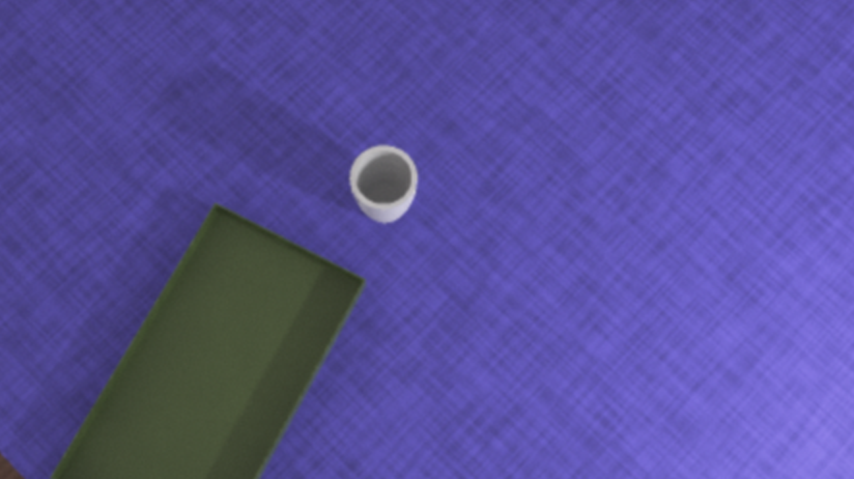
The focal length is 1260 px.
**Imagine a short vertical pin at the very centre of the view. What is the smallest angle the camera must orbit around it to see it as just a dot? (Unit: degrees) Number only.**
16

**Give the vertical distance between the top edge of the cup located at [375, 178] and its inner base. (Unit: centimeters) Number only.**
6

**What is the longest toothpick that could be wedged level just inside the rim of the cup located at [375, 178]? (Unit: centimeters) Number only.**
4

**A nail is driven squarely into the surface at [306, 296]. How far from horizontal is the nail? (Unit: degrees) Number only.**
90

